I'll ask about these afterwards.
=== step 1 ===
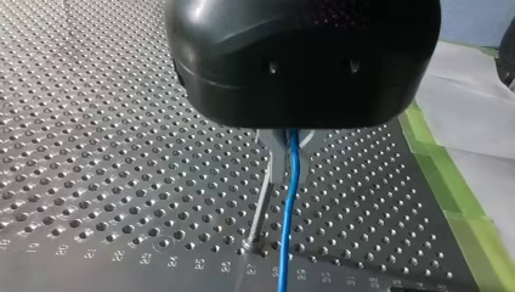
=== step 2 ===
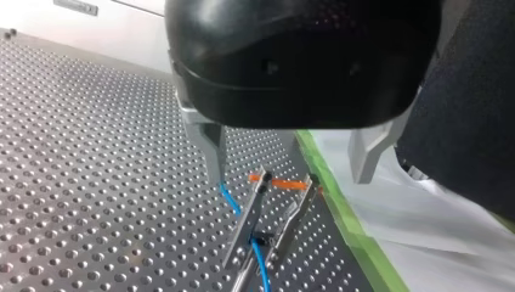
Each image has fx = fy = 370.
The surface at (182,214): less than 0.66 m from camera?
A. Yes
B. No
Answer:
A.
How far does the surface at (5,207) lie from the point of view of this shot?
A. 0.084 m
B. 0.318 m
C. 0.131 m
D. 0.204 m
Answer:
B.
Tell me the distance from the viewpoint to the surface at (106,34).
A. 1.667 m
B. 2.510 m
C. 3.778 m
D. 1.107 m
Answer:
D.
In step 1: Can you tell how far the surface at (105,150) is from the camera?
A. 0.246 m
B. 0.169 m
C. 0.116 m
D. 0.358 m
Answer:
D.
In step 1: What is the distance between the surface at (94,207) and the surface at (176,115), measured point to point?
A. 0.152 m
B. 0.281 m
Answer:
A.
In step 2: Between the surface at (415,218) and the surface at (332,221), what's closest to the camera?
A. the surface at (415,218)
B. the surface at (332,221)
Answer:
B.
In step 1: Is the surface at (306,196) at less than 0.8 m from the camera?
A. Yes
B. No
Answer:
A.
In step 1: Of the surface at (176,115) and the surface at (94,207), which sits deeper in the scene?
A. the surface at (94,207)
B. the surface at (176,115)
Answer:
B.
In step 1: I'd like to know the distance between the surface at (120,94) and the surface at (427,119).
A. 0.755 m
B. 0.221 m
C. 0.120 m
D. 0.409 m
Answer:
D.
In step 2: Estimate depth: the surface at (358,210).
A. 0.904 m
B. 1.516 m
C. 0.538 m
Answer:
C.
